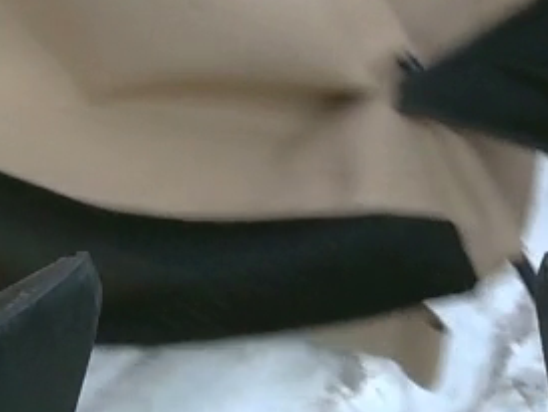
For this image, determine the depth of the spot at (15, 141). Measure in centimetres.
Depth: 26.7 cm.
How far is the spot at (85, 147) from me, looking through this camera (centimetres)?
That's 27.5 cm.
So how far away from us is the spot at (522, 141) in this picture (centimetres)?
24.5 cm.
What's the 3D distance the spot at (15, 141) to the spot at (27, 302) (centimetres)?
15.4 cm
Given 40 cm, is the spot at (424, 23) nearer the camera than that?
Yes.
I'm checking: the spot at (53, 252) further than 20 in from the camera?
No.
